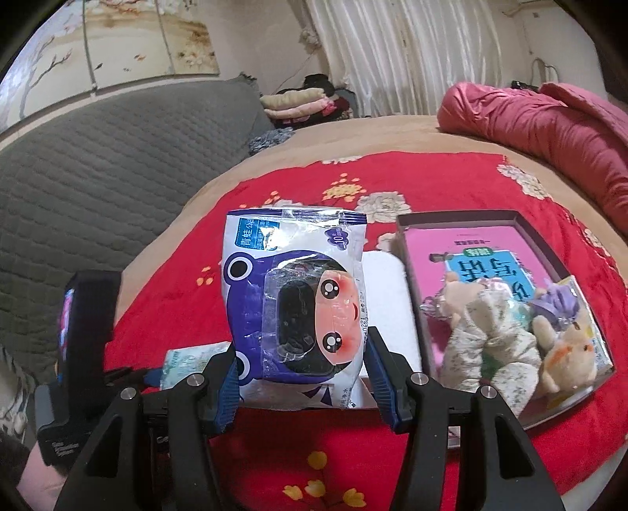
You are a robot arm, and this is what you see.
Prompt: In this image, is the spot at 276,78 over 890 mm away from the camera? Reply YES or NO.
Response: YES

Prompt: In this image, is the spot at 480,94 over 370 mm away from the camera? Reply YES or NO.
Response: YES

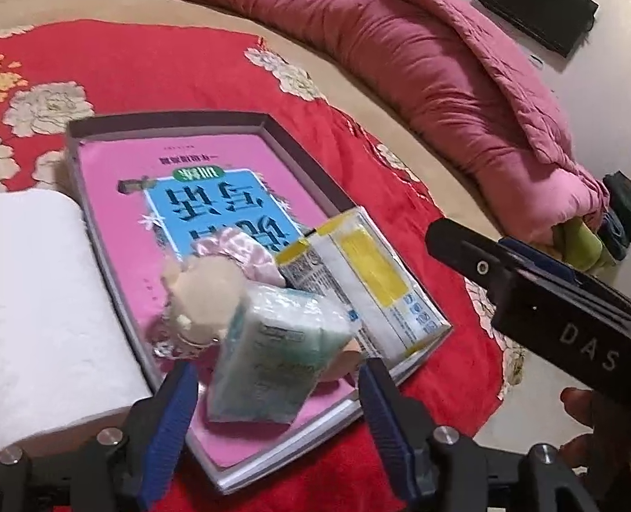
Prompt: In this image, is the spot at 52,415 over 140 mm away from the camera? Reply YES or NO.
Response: NO

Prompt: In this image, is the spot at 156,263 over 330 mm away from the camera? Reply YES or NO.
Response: NO

